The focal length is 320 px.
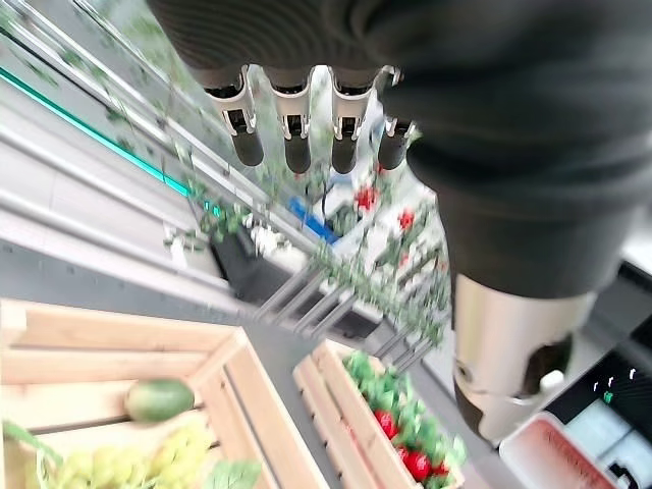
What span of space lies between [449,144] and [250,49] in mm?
48

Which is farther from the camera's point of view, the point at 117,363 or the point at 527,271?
the point at 117,363

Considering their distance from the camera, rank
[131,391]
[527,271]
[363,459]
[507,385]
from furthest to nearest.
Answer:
[363,459] → [131,391] → [507,385] → [527,271]

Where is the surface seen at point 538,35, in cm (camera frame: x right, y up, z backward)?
(2.8, 3.1, -4.4)

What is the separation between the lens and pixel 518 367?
3.40 inches

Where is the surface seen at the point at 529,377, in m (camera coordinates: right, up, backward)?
(0.054, -0.031, -0.088)

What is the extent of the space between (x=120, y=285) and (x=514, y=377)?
603 mm

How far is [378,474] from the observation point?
59.0cm

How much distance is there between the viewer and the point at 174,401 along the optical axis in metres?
0.38

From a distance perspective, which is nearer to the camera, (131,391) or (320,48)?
(320,48)

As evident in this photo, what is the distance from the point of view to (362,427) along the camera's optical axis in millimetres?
638

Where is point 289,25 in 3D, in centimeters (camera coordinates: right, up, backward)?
(-0.9, 4.7, -6.3)

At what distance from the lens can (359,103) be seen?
132 mm

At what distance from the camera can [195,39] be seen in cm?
7.0

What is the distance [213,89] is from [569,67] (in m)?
0.09

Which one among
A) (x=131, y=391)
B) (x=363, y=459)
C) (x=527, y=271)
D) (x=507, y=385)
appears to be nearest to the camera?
(x=527, y=271)

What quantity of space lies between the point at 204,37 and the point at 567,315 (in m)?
0.10

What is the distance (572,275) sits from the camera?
2.51 inches

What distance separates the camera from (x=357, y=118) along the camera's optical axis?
144 mm

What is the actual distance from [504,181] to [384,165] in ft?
0.40

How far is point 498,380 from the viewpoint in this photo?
9.2cm
